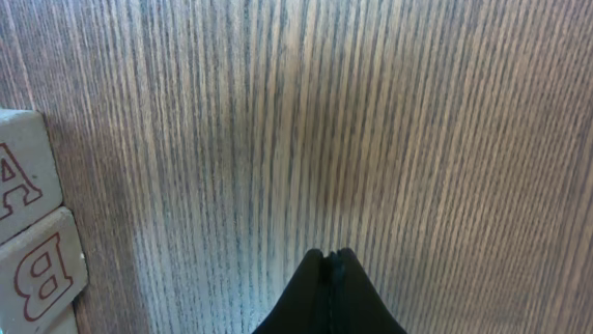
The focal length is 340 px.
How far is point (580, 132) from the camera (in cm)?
10.4
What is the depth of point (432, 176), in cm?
10.6
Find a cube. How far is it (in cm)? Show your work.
Location: (31, 192)
Edge pixels: (31, 111), (31, 224)
Size in pixels = 224 - 111 = 113 px
Physical size ≈ 3.1 cm
Distance from the camera = focal length · physical size / size in pixels = 340 · 3.1 / 113 = 9.3 cm
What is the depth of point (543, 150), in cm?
10.6
